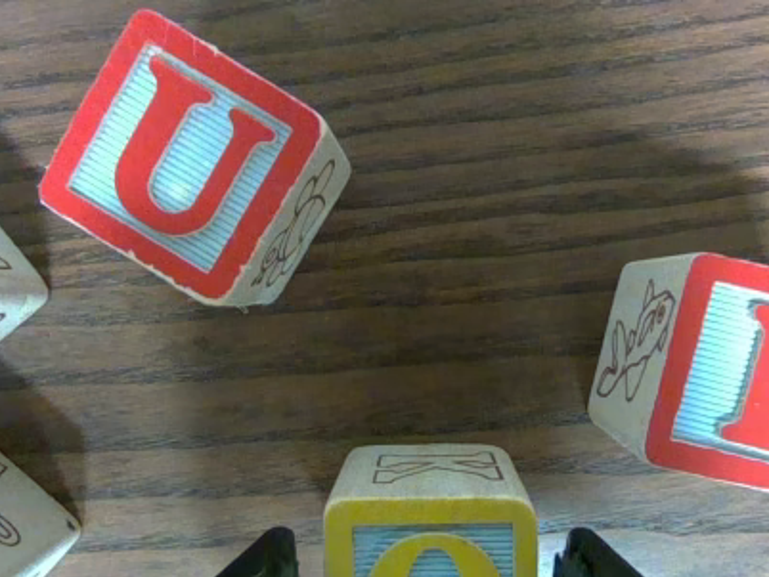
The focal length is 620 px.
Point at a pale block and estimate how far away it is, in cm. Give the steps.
Pixel: (427, 516)
Opposite edges: (326, 565), (536, 565)
Size in the image = 536 - 326 = 210 px
Physical size: about 2.9 cm
Distance = focal length * physical size / size in the image = 620 * 2.9 / 210 = 8.6 cm
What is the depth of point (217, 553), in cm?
11.8
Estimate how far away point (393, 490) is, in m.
0.09
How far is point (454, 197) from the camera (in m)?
0.11
